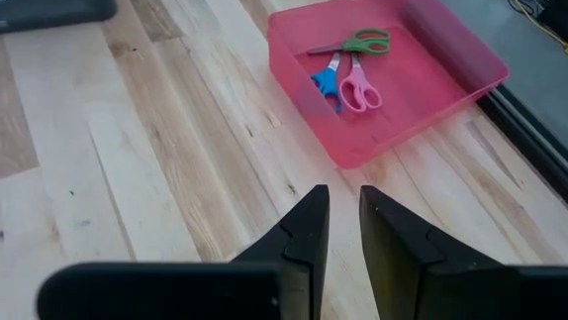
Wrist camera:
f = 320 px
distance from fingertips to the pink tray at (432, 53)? ~43.2 centimeters.
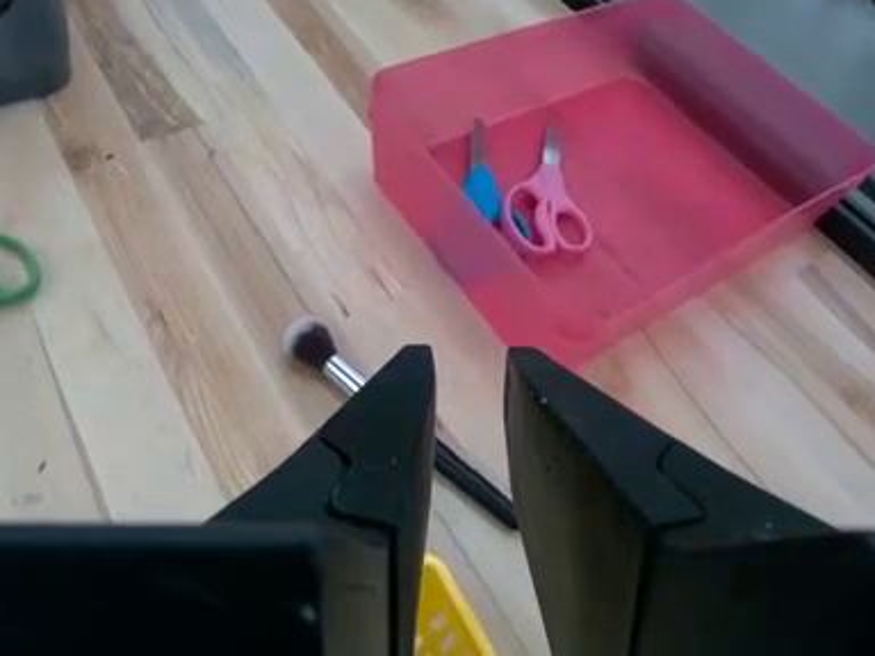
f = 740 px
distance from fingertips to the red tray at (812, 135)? ~44.6 centimeters.
